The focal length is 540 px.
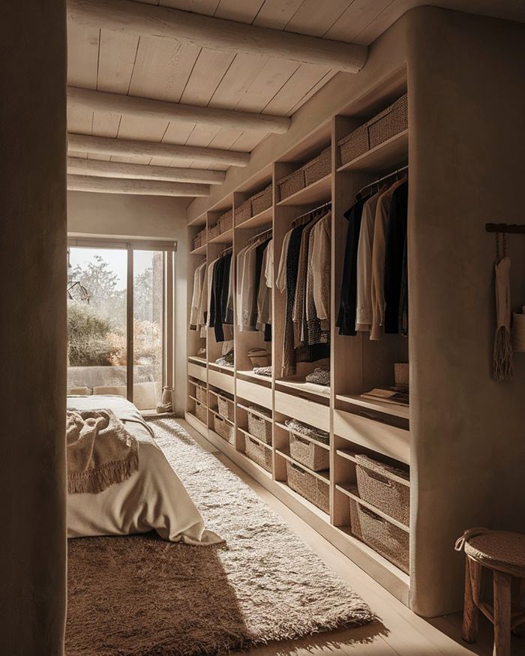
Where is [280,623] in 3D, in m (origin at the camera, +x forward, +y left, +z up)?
(2.06, -0.07, -1.12)

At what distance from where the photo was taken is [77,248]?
6.06 m

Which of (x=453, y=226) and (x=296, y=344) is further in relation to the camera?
(x=296, y=344)

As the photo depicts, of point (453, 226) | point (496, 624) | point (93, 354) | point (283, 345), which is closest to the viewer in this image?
point (496, 624)

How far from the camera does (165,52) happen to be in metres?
2.75

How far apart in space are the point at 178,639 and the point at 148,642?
0.36 ft

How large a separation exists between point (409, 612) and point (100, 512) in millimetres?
1602

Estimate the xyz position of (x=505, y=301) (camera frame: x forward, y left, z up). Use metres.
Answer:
(2.24, -1.00, 0.11)

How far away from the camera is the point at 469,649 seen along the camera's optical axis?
1948 mm

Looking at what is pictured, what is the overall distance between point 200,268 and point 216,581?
3966mm

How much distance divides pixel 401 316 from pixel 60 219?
174 centimetres

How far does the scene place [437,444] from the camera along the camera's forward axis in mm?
2188

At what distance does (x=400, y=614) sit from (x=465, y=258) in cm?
147

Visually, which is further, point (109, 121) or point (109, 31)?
point (109, 121)

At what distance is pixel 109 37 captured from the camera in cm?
258

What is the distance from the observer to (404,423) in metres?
2.68

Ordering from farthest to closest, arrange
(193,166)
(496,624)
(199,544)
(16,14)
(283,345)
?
(193,166), (283,345), (199,544), (496,624), (16,14)

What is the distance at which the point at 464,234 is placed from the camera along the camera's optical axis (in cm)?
224

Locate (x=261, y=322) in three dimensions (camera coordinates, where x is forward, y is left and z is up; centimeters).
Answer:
(404, 1, 4)

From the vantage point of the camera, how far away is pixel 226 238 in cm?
525

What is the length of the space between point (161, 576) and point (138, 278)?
4366 millimetres

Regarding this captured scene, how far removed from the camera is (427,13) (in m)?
2.20

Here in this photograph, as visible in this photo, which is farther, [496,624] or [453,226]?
[453,226]
